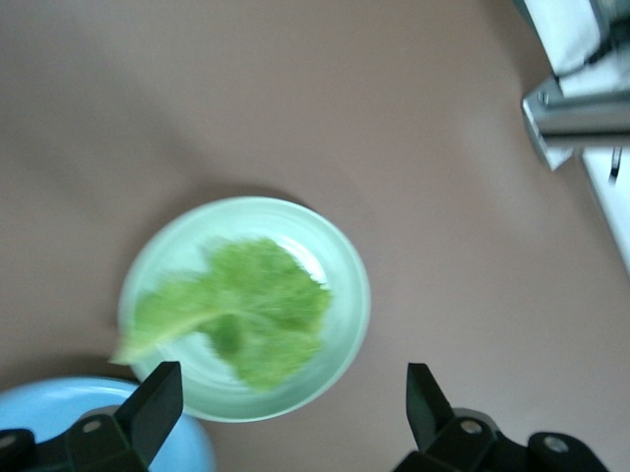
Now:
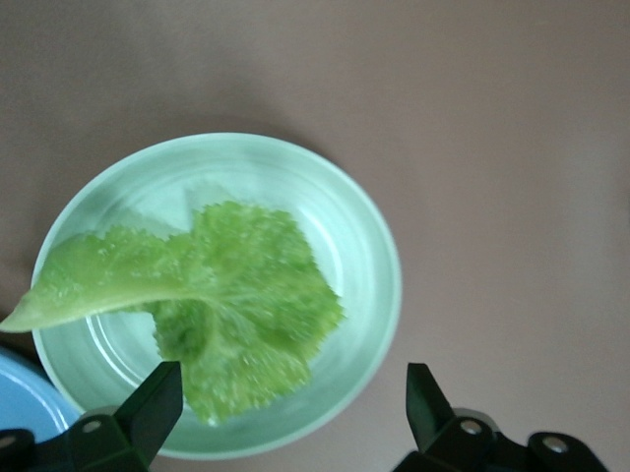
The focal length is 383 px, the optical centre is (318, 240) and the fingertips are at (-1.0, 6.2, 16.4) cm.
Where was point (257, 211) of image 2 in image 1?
[249, 245]
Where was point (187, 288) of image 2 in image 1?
[218, 308]
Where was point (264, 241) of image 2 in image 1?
[260, 262]
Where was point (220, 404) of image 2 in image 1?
[265, 378]
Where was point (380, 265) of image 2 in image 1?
[343, 255]
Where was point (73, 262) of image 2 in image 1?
[142, 311]
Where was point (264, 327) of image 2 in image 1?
[277, 319]
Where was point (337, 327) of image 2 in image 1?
[330, 305]
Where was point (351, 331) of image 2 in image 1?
[342, 305]
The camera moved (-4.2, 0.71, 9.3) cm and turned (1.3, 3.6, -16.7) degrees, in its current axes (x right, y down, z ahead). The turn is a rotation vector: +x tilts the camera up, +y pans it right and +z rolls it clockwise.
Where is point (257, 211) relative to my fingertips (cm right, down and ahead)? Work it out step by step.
Match in image 1: (249, 245)
Lens distortion: small
Without the rotation = (249, 245) rotated by (-1.3, -3.6, 16.7) degrees = (224, 230)
Shift in x = 224 - 257 = -33 px
Pixels from centre = 224 - 318 = -94 px
Depth = (focal length · move right - pixels from centre · move ahead) / shift = (383 · (-4.2) - (-94) · 9.3) / (-33) = (-1608.6 - (-874.2)) / (-33) = -734.4 / (-33) = 22.3 cm
Right of the camera = (x - centre x) · depth / focal length = (257 - 318) · 22.3 / 383 = -3.6 cm
Down from the camera = (y - centre y) · depth / focal length = (211 - 240) · 22.3 / 383 = -1.7 cm
Offset = (right, down, depth) - fingertips = (-3.6, -1.7, 22.3) - (-1.0, 6.2, 16.4) = (-2.6, -7.9, 5.9) cm
Would closing now pinch that exact spot? no
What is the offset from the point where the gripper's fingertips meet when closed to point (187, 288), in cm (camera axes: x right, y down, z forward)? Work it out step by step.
Match in image 1: (218, 308)
Lens distortion: small, but the shift is too small to rely on once the turn is undone
Depth ≈ 20.4 cm
Right of the camera = (x - centre x) · depth / focal length = (187 - 318) · 20.4 / 383 = -7.0 cm
Down from the camera = (y - centre y) · depth / focal length = (288 - 240) · 20.4 / 383 = 2.6 cm
Offset = (right, down, depth) - fingertips = (-7.0, 2.6, 20.4) - (-1.0, 6.2, 16.4) = (-6.0, -3.6, 4.0) cm
Would closing now pinch that exact spot? no
